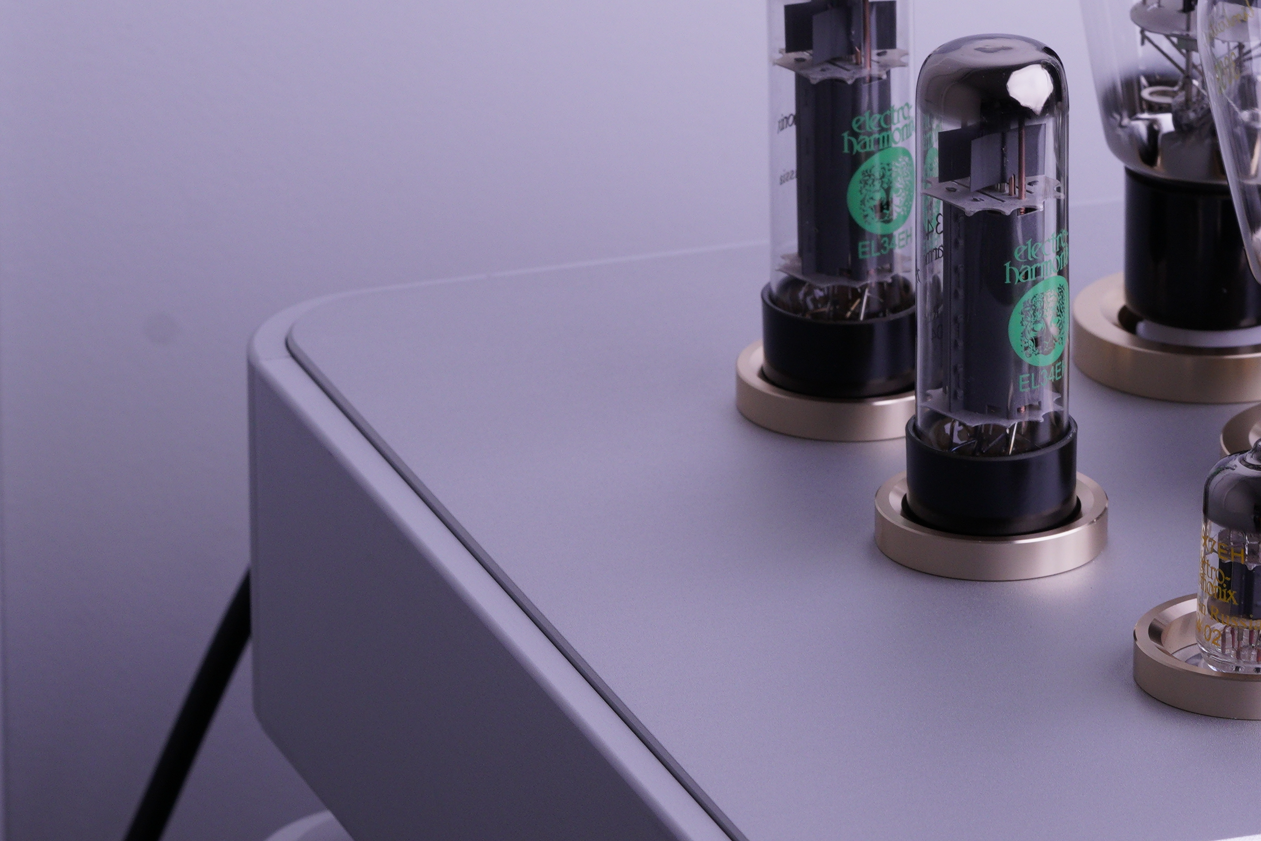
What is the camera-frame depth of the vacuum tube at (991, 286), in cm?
174.3
